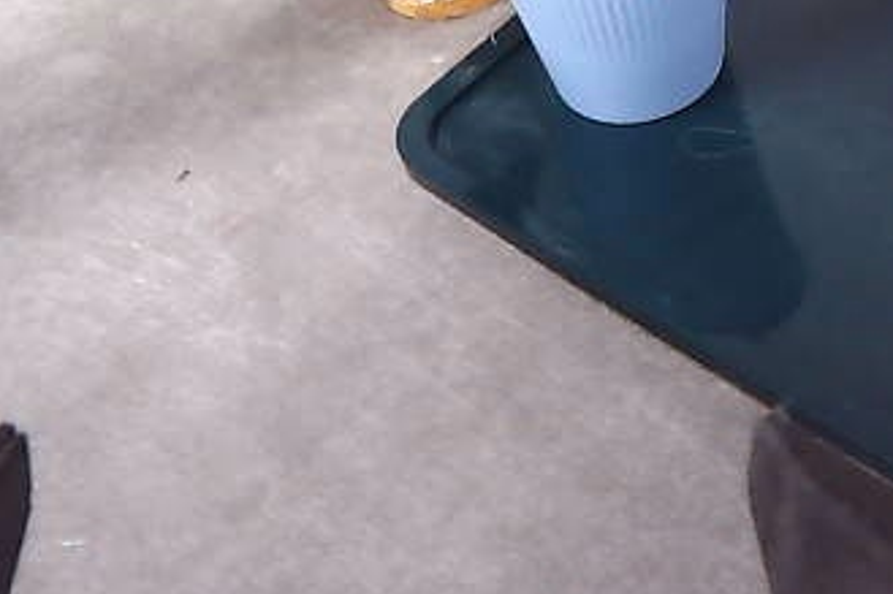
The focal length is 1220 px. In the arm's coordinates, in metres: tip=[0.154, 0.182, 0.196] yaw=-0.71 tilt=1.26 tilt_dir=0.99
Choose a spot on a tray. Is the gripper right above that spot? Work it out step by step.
Tray: pixel (791, 226)
Going straight down, the gripper lands: below the picture
Offset right in the picture ≈ 0.057 m
Offset up in the picture ≈ 0.179 m
Picture right, in the arm's axes = (cos(yaw), sin(yaw)) = (cos(-0.71), sin(-0.71)) = (0.758, -0.652)
Picture up, in the arm's axes = (-sin(yaw), cos(yaw)) = (0.652, 0.758)
Move = offset right · picture right + offset up · picture up = 0.057 · (0.758, -0.652) + 0.179 · (0.652, 0.758) = (0.160, 0.099) m
Target = tip + move = (0.154, 0.182) + (0.160, 0.099) = (0.314, 0.281) m
Distance to move = √(0.160² + 0.099²) = 0.188 m
Lined up (within 0.02 m)? 0.188 ≥ 0.02, so no
